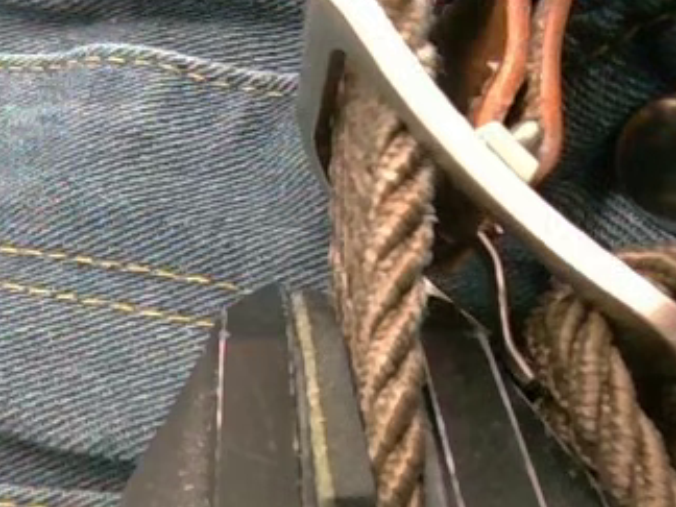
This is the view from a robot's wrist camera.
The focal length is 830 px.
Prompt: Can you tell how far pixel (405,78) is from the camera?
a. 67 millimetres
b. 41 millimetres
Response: a

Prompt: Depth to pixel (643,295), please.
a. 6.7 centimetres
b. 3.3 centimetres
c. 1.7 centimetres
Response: a

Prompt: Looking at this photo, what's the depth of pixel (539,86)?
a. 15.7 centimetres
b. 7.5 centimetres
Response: b

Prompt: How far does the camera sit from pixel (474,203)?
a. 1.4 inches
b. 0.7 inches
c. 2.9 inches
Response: c

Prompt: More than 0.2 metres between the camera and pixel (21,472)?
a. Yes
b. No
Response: b

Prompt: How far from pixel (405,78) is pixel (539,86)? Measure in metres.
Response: 0.015 metres

